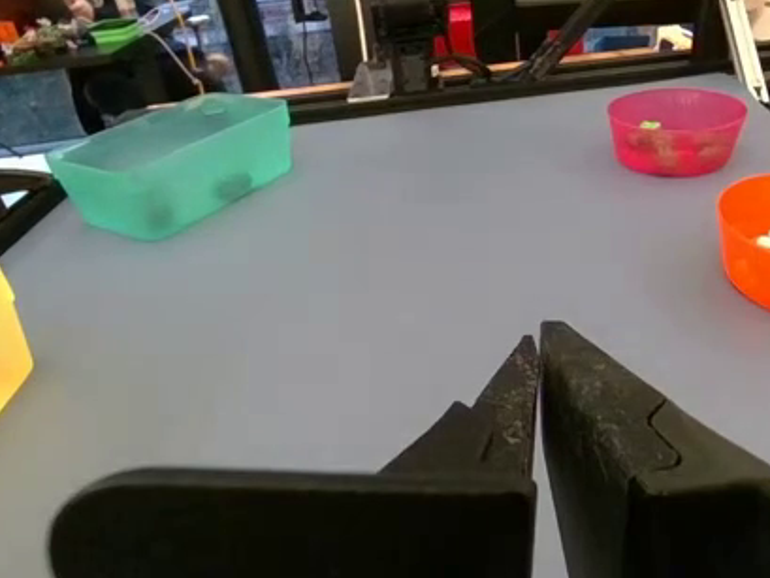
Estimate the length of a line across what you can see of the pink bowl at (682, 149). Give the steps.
Physical size ~ 10.1 cm
Edge pixels: (612, 132), (738, 132)
Size in pixels = 738 - 612 = 126 px
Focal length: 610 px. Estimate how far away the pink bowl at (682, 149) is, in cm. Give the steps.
Depth = focal length * physical size / size in pixels = 610 * 10.1 / 126 = 48.9 cm
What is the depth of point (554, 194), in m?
0.508
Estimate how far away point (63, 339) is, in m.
0.398
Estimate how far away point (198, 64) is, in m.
2.447
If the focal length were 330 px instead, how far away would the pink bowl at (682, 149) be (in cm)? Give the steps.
Depth = focal length * physical size / size in pixels = 330 * 10.1 / 126 = 26.5 cm
